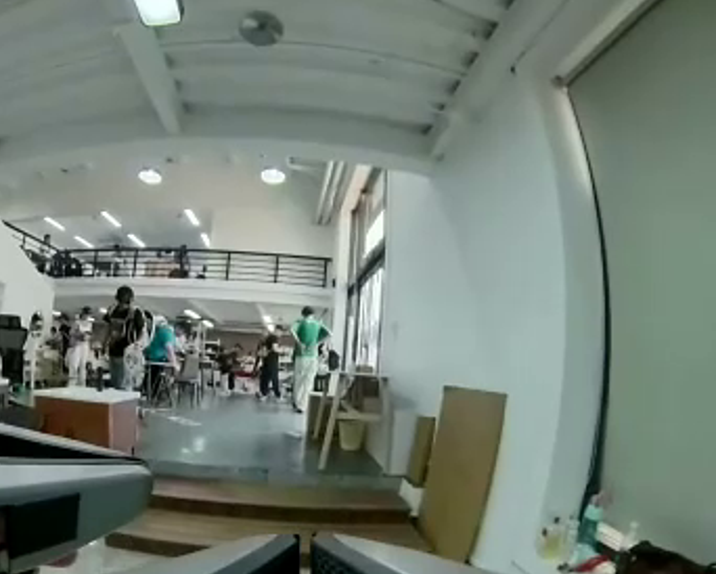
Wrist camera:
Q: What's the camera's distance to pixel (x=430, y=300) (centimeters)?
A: ~251.7 centimeters.
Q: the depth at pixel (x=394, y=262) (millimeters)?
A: ~3484 millimeters.
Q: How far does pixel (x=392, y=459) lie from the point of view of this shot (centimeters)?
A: ~213.3 centimeters.
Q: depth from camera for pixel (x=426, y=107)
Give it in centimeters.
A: ~233.9 centimeters.
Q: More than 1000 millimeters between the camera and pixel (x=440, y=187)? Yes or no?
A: Yes.
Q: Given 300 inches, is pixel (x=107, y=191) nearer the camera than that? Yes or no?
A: Yes.
